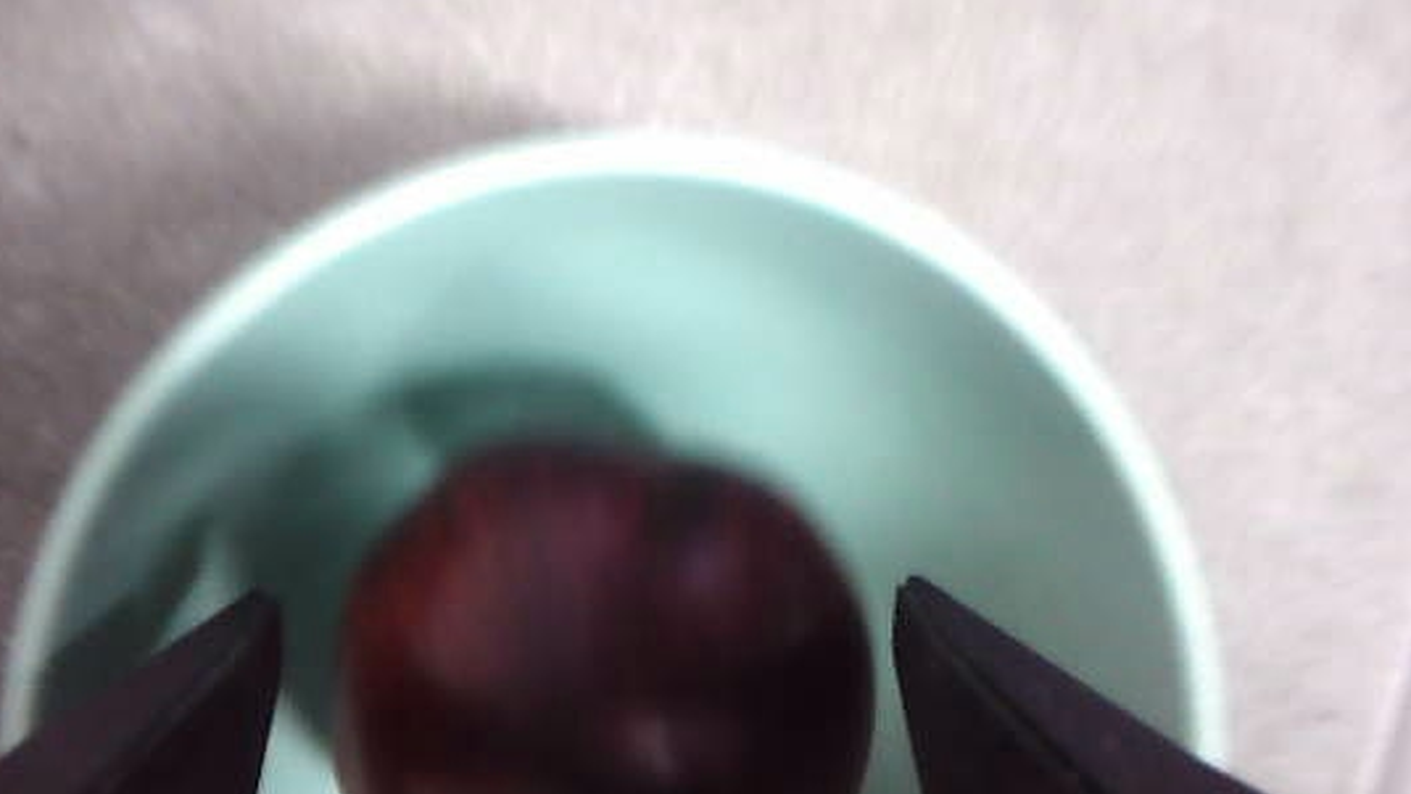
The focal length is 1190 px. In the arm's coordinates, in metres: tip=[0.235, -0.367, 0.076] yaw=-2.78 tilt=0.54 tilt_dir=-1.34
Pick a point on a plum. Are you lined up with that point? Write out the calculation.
Plum: at (613, 687)
Where the gripper would land: (602, 619)
Error right in the picture ~ 0.000 m
Error up in the picture ~ -0.006 m
Picture right, in the arm's axes = (cos(yaw), sin(yaw)) = (cos(-2.78), sin(-2.78)) = (-0.935, -0.354)
Picture up, in the arm's axes = (-sin(yaw), cos(yaw)) = (0.354, -0.935)
Move = error right * picture right + error up * picture up = 0.000 * (-0.935, -0.354) + (-0.006) * (0.354, -0.935) = (-0.002, 0.006) m
Goal = tip + move = (0.235, -0.367) + (-0.002, 0.006) = (0.233, -0.361) m
Distance to move = sqrt((-0.002)**2 + 0.006**2) = 0.006 m
Lined up (within 0.02 m)? 0.006 < 0.02, so yes
